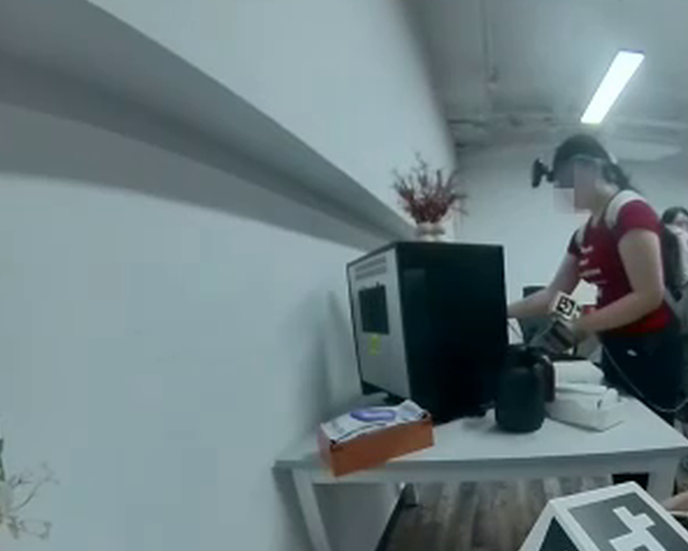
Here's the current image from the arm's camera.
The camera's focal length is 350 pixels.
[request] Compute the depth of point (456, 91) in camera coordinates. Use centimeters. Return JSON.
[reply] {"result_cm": 334}
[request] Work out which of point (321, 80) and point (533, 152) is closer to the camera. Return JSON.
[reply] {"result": "point (321, 80)"}
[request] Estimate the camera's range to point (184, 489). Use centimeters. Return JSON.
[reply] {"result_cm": 62}
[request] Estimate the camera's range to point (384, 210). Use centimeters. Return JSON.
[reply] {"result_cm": 155}
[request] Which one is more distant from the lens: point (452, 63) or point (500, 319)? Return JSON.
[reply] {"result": "point (452, 63)"}
